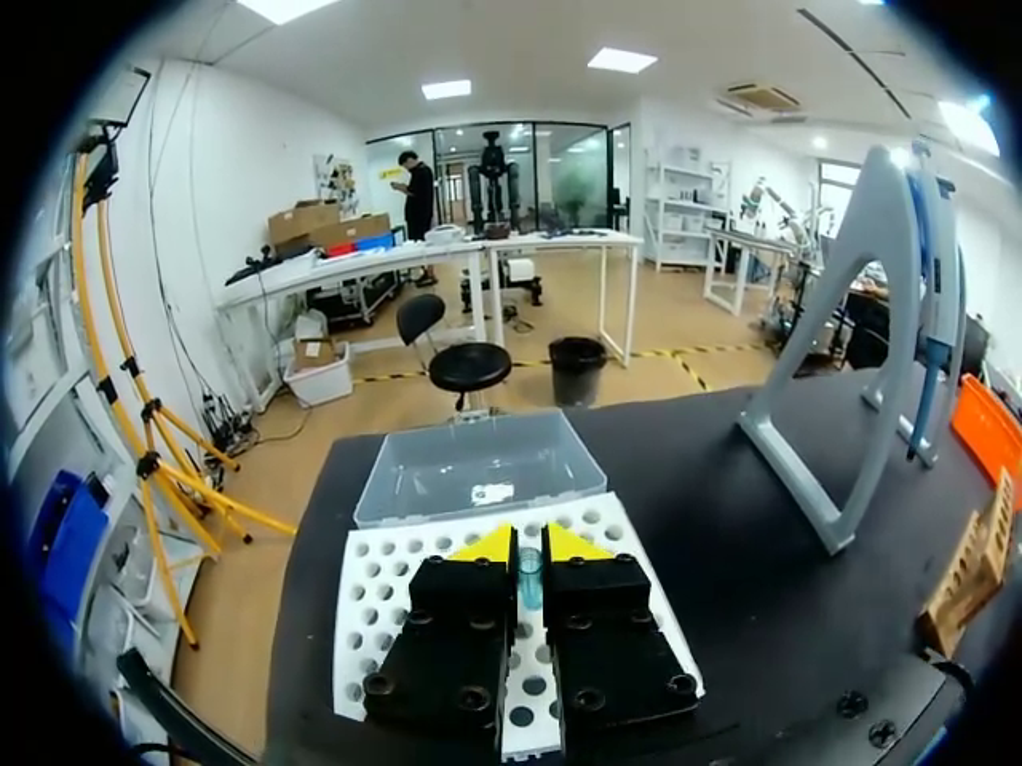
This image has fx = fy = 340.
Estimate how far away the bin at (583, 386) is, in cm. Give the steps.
Real size: about 20.6 cm
Edges: (553, 371), (599, 371)
Size in pixels = 599 - 553 = 46 px
Depth = focal length * real size / size in pixels = 340 * 20.6 / 46 = 152.3 cm
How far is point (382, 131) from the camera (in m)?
3.745
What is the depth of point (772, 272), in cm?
307.1
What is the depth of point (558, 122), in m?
4.104
